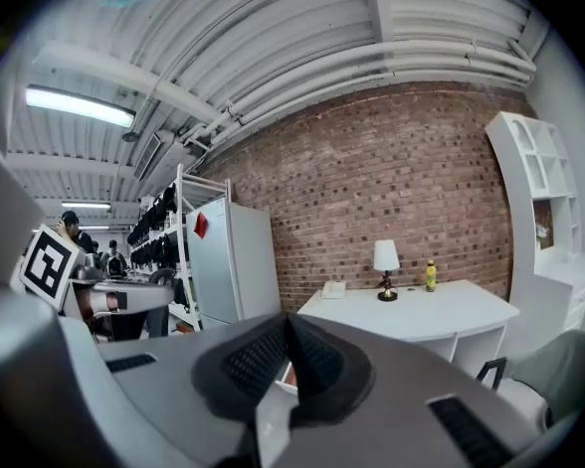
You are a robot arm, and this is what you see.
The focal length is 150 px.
Measured from the camera, the spot at (286, 133) is 1427 mm away.
A straight line from the desk @ (368, 315) to the spot at (286, 133) would be 1737 mm long.
The Euclidean distance from the spot at (251, 122) to the spot at (405, 233) measures 1803 mm.
The desk @ (368, 315) is at a depth of 710 mm.
The z-distance from the camera to the spot at (388, 222) is 1040 mm.
Between the spot at (180, 154) and the spot at (251, 122), the lens is nearest to the spot at (251, 122).
The range from the camera to the spot at (405, 233) is 985 mm.
Relative to the camera, the spot at (245, 228) sits at a depth of 1067 mm.
